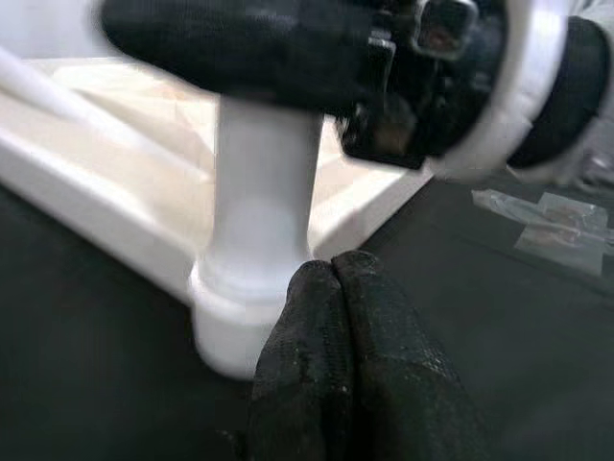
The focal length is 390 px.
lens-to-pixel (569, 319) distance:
0.243m
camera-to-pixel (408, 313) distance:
0.069m
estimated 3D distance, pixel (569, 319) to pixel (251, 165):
0.231m
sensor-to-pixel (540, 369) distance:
0.202m
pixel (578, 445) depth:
0.168m
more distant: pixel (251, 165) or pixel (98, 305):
pixel (98, 305)
